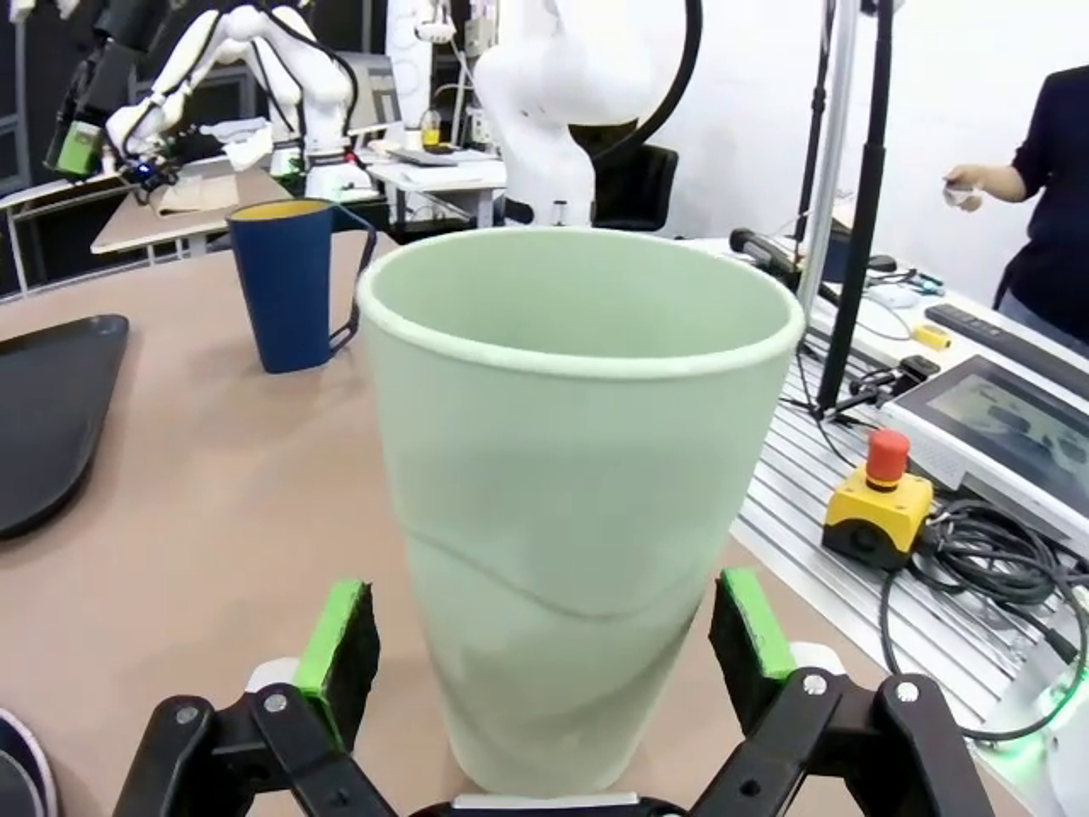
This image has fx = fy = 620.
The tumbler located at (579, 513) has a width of 6.8 centimetres.
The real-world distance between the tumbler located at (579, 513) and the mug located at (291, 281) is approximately 36.4 centimetres.
